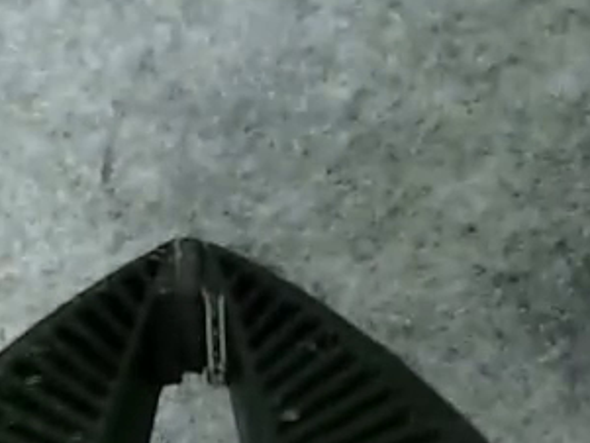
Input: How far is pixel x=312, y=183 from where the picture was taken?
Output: 12.0 centimetres from the camera.
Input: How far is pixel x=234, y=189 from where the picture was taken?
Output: 12.0 centimetres from the camera.
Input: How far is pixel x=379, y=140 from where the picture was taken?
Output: 11.9 centimetres from the camera.
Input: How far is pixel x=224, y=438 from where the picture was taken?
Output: 13.2 centimetres from the camera.
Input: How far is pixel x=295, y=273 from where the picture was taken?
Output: 12.5 centimetres from the camera.
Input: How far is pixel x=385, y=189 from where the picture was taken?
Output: 12.1 centimetres from the camera.
